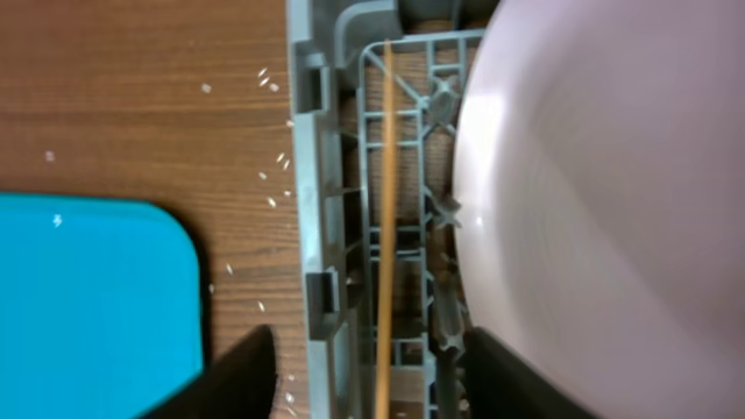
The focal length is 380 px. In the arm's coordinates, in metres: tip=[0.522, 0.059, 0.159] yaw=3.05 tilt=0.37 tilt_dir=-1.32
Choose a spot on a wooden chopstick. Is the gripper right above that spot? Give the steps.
Wooden chopstick: pixel (387, 267)
Where the gripper would land: (399, 245)
Gap right in the picture: about -0.007 m
Gap up in the picture: about -0.013 m
Picture right, in the arm's axes = (cos(yaw), sin(yaw)) = (cos(3.05), sin(3.05)) = (-0.996, 0.091)
Picture up, in the arm's axes = (-sin(yaw), cos(yaw)) = (-0.091, -0.996)
Move = gap right * picture right + gap up * picture up = -0.007 * (-0.996, 0.091) + (-0.013) * (-0.091, -0.996) = (0.008, 0.012) m
New position = tip + move = (0.522, 0.059) + (0.008, 0.012) = (0.530, 0.071) m
Distance to move = sqrt(0.008^2 + 0.012^2) = 0.014 m
Lined up (within 0.02 m)? 0.014 < 0.02, so yes
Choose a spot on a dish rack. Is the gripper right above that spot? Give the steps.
Dish rack: pixel (338, 29)
Where the gripper would land: (399, 245)
Gap right in the picture: about -0.030 m
Gap up in the picture: about 0.115 m
Picture right, in the arm's axes = (cos(yaw), sin(yaw)) = (cos(3.05), sin(3.05)) = (-0.996, 0.091)
Picture up, in the arm's axes = (-sin(yaw), cos(yaw)) = (-0.091, -0.996)
Move = gap right * picture right + gap up * picture up = -0.030 * (-0.996, 0.091) + 0.115 * (-0.091, -0.996) = (0.019, -0.117) m
New position = tip + move = (0.522, 0.059) + (0.019, -0.117) = (0.541, -0.058) m
Distance to move = sqrt(0.019^2 + (-0.117)^2) = 0.119 m
Lined up (within 0.02 m)? 0.119 >= 0.02, so no
